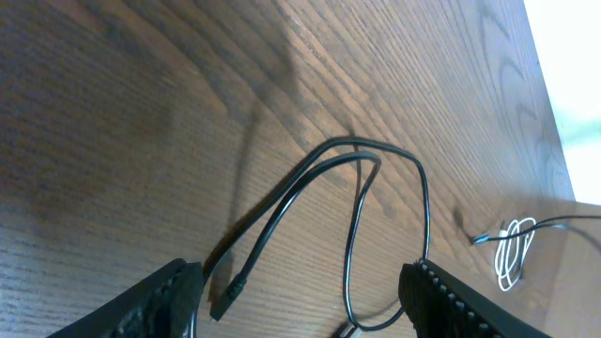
What translation of the gripper, in its own frame, lands the fingertips on the black plug at [235, 289]?
=> Left: 3.7 cm; down: 6.5 cm; forward: 5.4 cm.
